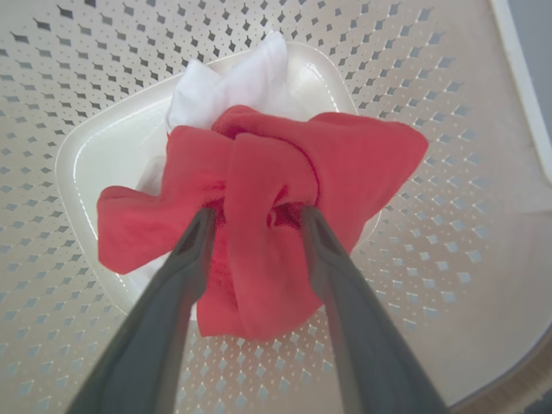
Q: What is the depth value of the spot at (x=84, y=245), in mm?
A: 228mm
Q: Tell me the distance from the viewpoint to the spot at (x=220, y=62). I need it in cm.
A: 21.5cm
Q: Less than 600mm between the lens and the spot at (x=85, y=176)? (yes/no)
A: yes
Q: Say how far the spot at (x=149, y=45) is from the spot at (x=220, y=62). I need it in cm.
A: 5.7cm
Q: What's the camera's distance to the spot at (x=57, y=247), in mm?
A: 205mm
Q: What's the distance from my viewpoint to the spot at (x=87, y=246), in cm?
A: 23.0cm
